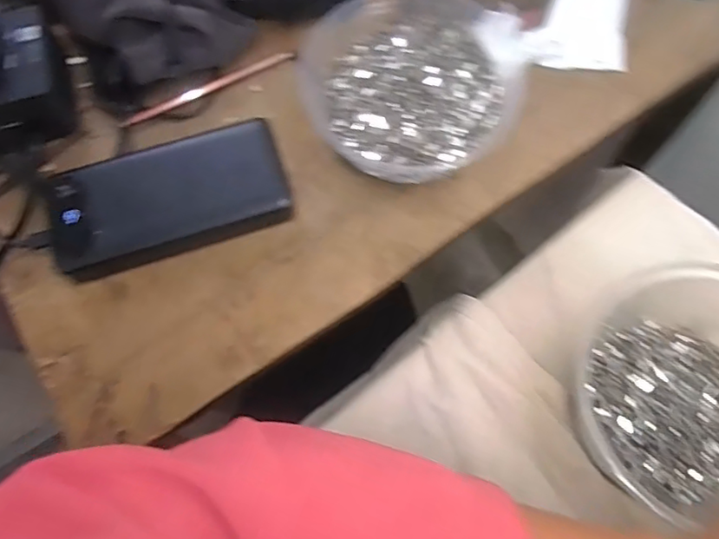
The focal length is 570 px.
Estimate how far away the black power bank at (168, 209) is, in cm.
37.9
